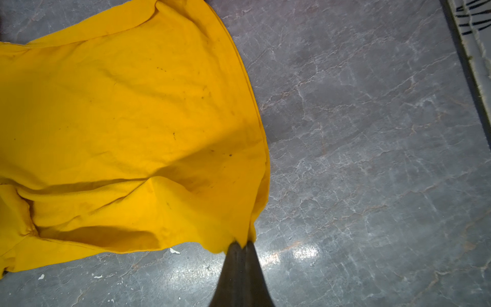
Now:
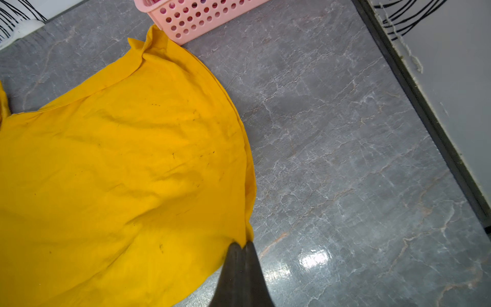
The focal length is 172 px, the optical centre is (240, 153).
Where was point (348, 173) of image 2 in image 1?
[384, 187]
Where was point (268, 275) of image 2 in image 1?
[271, 282]
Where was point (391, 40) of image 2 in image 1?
[462, 34]
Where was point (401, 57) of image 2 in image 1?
[470, 57]
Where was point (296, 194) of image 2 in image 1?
[319, 200]
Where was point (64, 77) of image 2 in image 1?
[61, 18]
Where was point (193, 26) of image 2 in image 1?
out of view
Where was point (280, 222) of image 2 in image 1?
[295, 229]
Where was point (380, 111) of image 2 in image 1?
[438, 121]
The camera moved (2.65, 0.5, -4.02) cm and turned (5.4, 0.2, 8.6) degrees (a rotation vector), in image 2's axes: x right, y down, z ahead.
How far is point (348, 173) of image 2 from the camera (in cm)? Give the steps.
Match in image 1: (384, 187)
Lens distortion: small
Without the rotation = (384, 187) rotated by (-5.4, -0.2, -8.6) degrees = (390, 182)
Parallax in x = 390 − 348 = 42 px
Pixels from centre = 390 − 240 = 150 px
Depth = (focal length × move right − pixels from centre × move ahead) / parallax = (172 × 2.65 − 150 × (-4.02)) / 42 = (455.8 − (-603)) / 42 = 1058.8 / 42 = 25.2 cm
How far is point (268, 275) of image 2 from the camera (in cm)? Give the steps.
Match in image 1: (271, 282)
Lens distortion: small, but non-square pixels can throw off triangulation
Depth ≈ 24.8 cm
